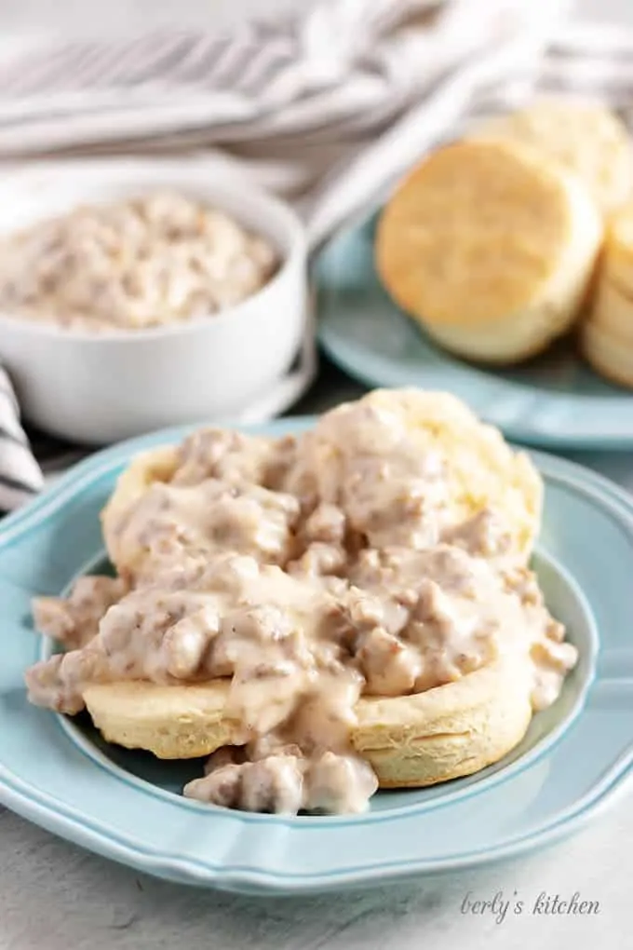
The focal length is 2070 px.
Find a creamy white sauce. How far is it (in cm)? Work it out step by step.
Position in the image: (303, 603)
Endpoints: (46, 630), (531, 573)
Size in pixels = sqrt((531 - 46)^2 + (630 - 573)^2) = 488 px
Real size: about 11.8 cm
Depth = focal length * real size / size in pixels = 2070 * 11.8 / 488 = 50.1 cm
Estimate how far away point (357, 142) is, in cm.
73.7
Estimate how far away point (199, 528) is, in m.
0.520
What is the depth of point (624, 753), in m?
0.476
